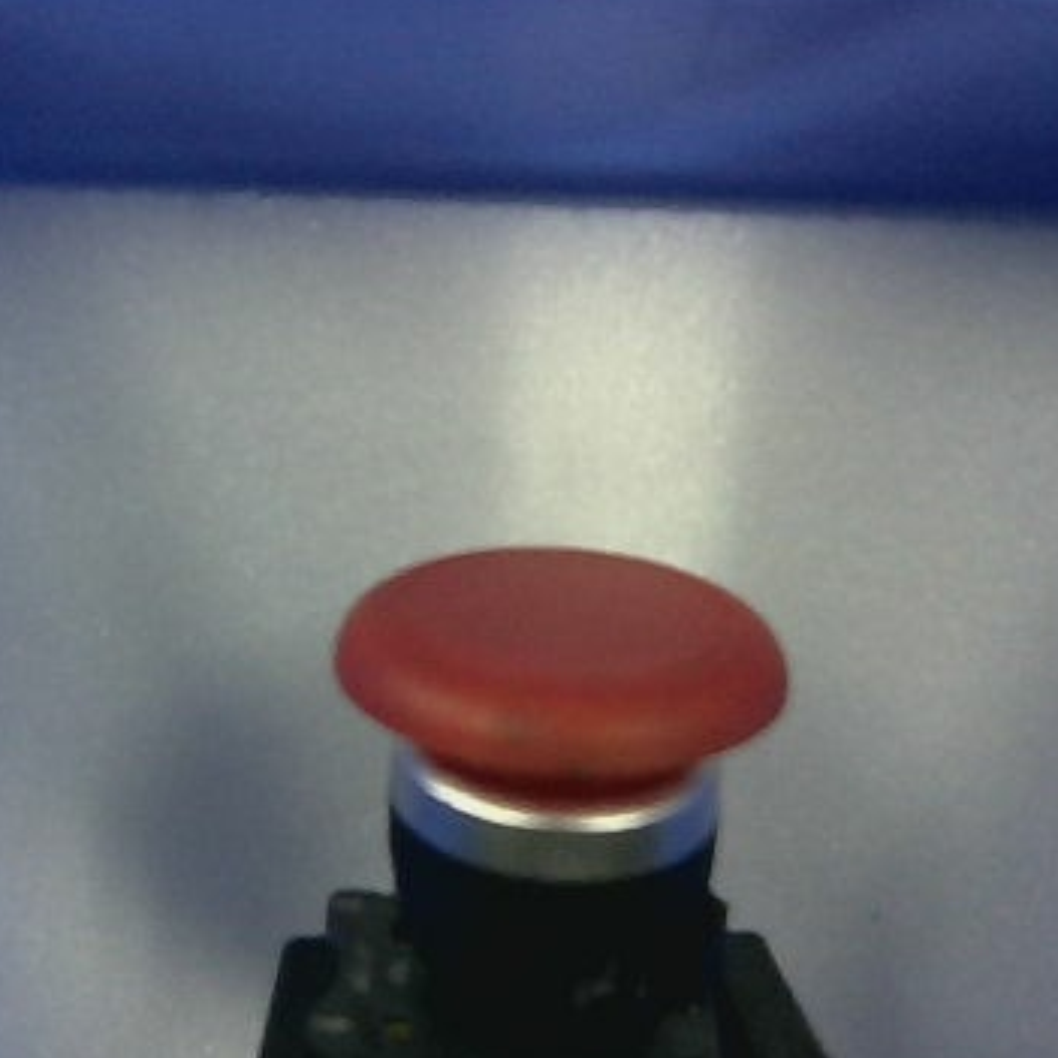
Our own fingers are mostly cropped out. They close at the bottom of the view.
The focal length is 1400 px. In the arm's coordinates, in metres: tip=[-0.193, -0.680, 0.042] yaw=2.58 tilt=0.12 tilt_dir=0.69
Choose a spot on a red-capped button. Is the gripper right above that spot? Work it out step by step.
Red-capped button: at (556, 679)
Going straight down, the gripper lands at: (518, 958)
Error right in the image ~ 0.003 m
Error up in the image ~ 0.049 m
Image right, in the arm's axes = (cos(yaw), sin(yaw)) = (cos(2.58), sin(2.58)) = (-0.846, 0.533)
Image up, in the arm's axes = (-sin(yaw), cos(yaw)) = (-0.533, -0.846)
Move = error right * image right + error up * image up = 0.003 * (-0.846, 0.533) + 0.049 * (-0.533, -0.846) = (-0.029, -0.040) m
New position = tip + move = (-0.193, -0.680) + (-0.029, -0.040) = (-0.222, -0.720) m
Distance to move = sqrt((-0.029)**2 + (-0.040)**2) = 0.049 m
Lined up (within 0.02 m)? 0.049 >= 0.02, so no
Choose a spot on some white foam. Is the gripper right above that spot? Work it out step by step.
White foam: at (1038, 483)
Going straight down, the gripper lands at: (518, 958)
Error right in the image ~ 0.058 m
Error up in the image ~ 0.060 m
Image right, in the arm's axes = (cos(yaw), sin(yaw)) = (cos(2.58), sin(2.58)) = (-0.846, 0.533)
Image up, in the arm's axes = (-sin(yaw), cos(yaw)) = (-0.533, -0.846)
Move = error right * image right + error up * image up = 0.058 * (-0.846, 0.533) + 0.060 * (-0.533, -0.846) = (-0.081, -0.020) m
New position = tip + move = (-0.193, -0.680) + (-0.081, -0.020) = (-0.274, -0.700) m
Distance to move = sqrt((-0.081)**2 + (-0.020)**2) = 0.083 m
Lined up (within 0.02 m)? 0.083 >= 0.02, so no
